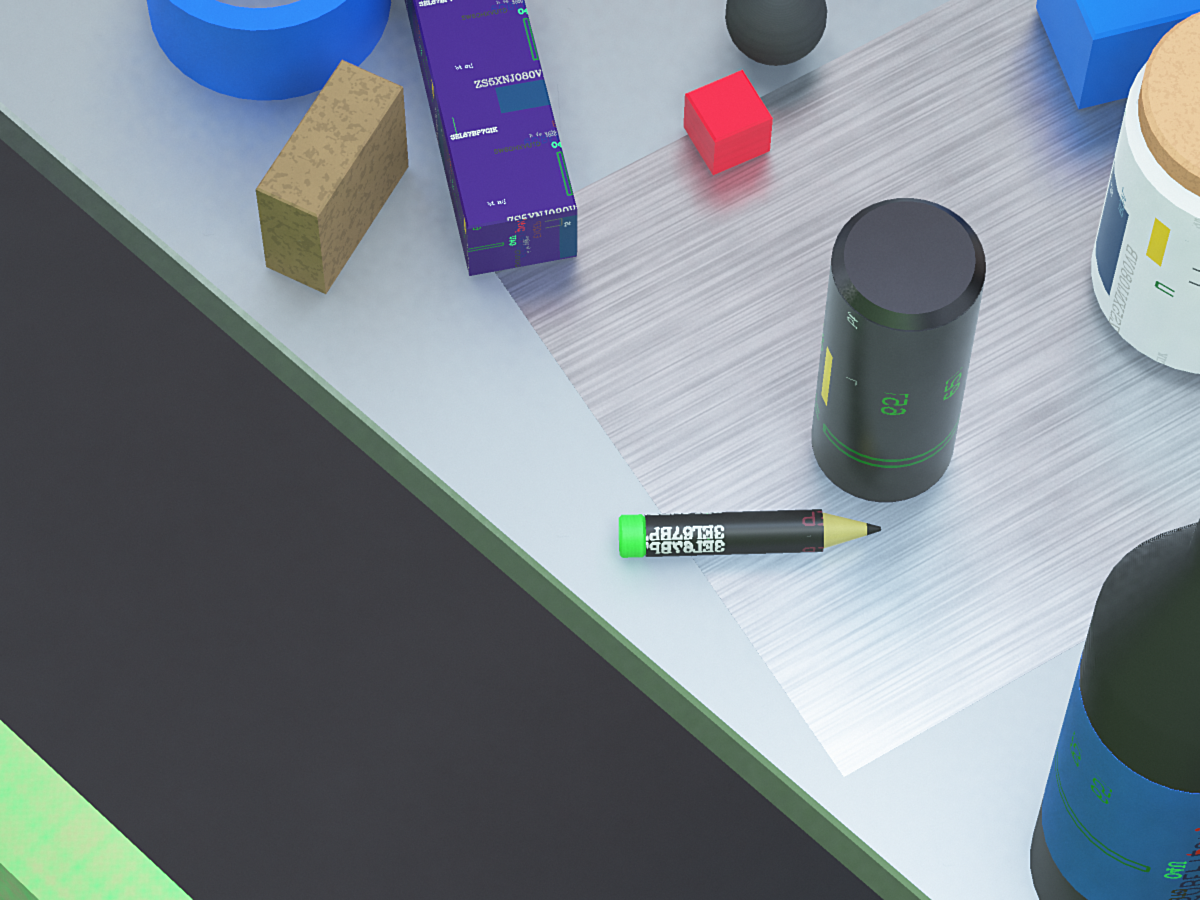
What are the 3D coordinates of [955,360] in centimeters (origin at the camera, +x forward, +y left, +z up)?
(132.8, -12.4, 3.1)

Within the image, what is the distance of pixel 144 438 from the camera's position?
244.1 centimetres

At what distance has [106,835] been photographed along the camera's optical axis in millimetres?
729

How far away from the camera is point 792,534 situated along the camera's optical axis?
4.556 ft

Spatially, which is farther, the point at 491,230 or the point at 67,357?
the point at 67,357

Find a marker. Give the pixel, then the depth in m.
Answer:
(735, 533), 1.388 m

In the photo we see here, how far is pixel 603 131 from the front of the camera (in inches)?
58.61

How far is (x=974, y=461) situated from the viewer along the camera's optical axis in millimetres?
1420

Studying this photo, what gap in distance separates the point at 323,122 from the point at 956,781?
0.338 m

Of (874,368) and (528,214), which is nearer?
(874,368)

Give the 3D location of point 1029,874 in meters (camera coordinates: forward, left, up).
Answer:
(1.342, -0.151, -0.149)

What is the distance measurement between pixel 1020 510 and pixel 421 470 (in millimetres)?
222

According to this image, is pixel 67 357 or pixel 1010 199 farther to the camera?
pixel 67 357

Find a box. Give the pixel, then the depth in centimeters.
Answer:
[333,176], 141.1 centimeters

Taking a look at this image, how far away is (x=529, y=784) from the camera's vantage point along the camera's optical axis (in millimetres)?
2328

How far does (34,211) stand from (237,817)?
458mm

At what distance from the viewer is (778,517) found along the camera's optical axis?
139.1 cm

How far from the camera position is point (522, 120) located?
4.751 feet

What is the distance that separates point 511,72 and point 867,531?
0.227 m
